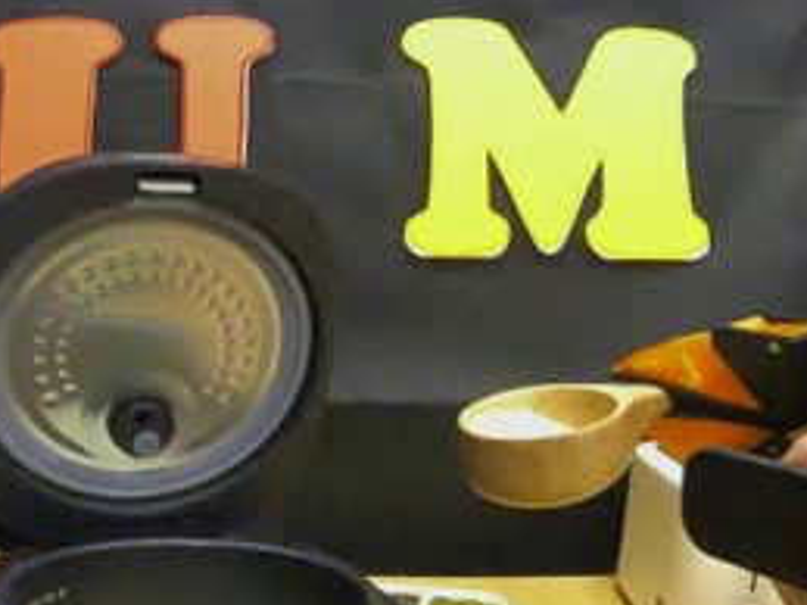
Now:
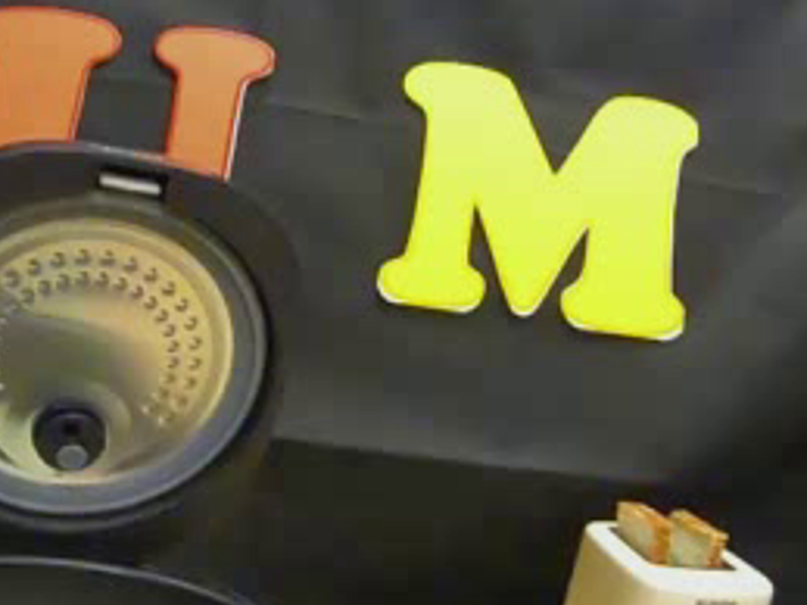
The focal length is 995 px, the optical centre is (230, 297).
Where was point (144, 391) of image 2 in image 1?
[206, 374]
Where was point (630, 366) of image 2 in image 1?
[663, 288]
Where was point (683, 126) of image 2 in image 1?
[679, 50]
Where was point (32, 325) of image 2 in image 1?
[95, 327]
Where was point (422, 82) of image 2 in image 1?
[419, 40]
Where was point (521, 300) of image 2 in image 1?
[547, 239]
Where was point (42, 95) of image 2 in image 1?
[54, 100]
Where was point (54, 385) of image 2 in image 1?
[122, 379]
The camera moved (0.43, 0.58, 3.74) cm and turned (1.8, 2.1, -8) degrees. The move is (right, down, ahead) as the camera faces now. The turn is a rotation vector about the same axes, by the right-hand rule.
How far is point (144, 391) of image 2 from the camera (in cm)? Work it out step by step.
In image 1: (206, 374)
Lens distortion: too large to triangulate
Estimated depth ≈ 54.7 cm
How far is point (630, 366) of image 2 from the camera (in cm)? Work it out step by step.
In image 1: (663, 288)
Lens distortion: too large to triangulate
Estimated depth ≈ 96.1 cm
